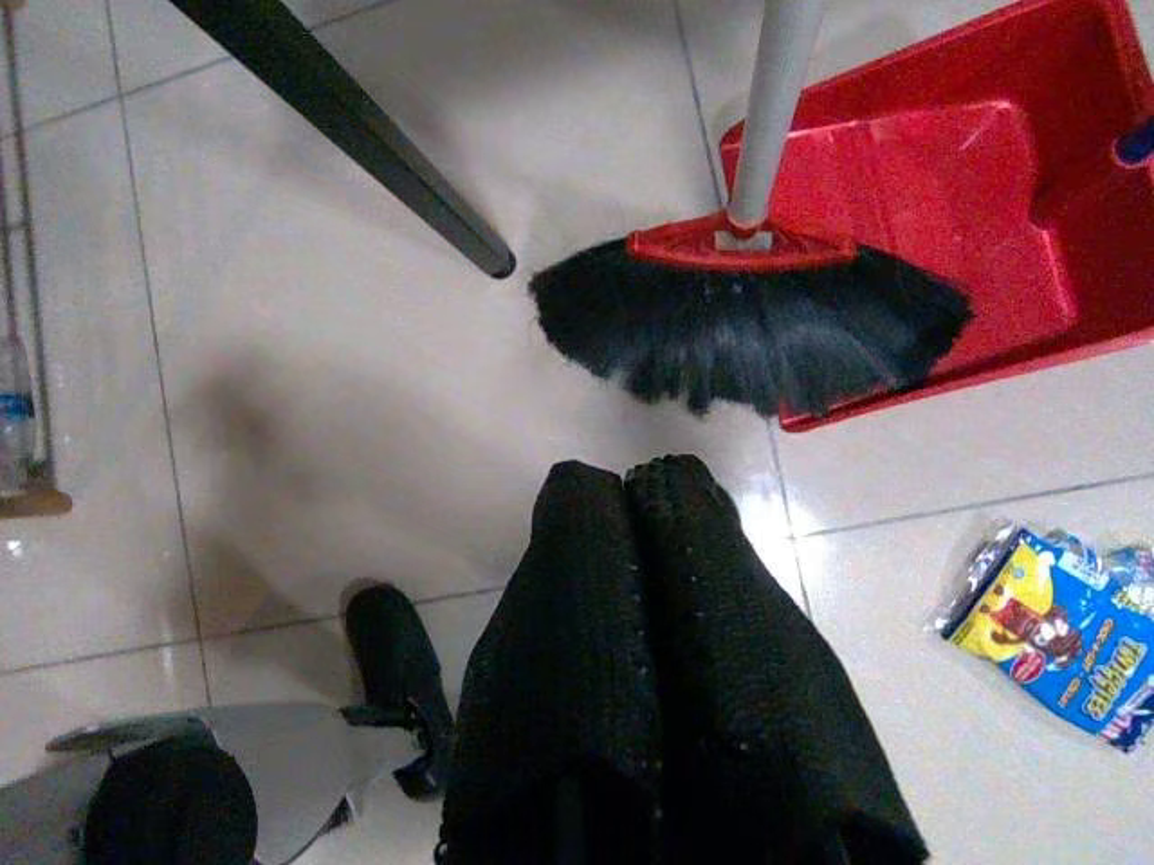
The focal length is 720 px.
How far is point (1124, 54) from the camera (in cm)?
44.9
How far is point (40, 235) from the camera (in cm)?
72.9
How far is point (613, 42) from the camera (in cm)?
62.0
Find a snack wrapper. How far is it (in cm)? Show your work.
Position in the image: (1066, 631)
Edge pixels: (1025, 691), (1112, 547)
Size in the image = sqrt((1112 - 1025)^2 + (691 - 547)^2) = 168 px
Actual size: about 12.7 cm
Distance from the camera = focal length * actual size / size in the image = 720 * 12.7 / 168 = 54.4 cm
